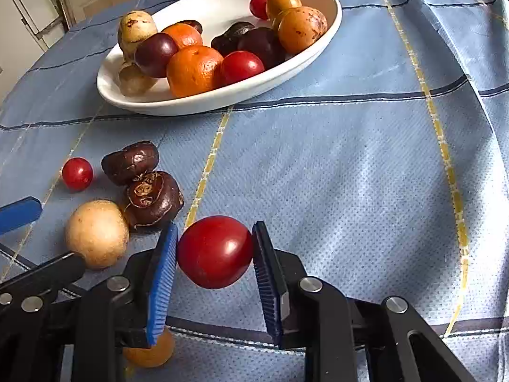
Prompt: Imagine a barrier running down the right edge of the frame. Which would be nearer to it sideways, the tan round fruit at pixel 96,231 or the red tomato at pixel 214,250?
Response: The red tomato

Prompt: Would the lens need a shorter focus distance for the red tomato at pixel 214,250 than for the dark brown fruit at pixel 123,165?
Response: Yes

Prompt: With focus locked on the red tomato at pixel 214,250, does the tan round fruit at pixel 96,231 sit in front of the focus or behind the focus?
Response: Behind the focus

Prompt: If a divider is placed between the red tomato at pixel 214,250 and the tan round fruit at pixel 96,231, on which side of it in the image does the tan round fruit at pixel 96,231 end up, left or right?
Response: Left

